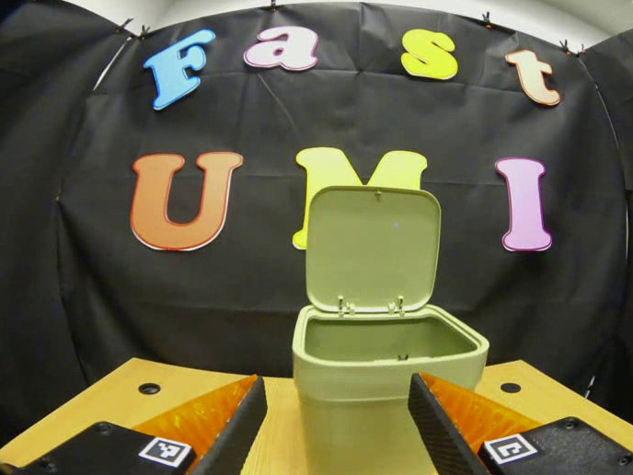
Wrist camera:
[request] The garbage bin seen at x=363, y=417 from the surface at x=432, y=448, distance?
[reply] That's roughly 14.4cm.
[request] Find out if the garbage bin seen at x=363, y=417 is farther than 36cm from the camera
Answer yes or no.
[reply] no
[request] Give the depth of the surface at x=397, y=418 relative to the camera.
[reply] Somewhere near 20.7cm.
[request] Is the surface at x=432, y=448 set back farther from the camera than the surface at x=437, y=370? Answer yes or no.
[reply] no
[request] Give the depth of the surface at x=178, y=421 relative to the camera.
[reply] I'd say 8.5cm.
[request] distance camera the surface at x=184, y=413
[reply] It's 9.2cm away.
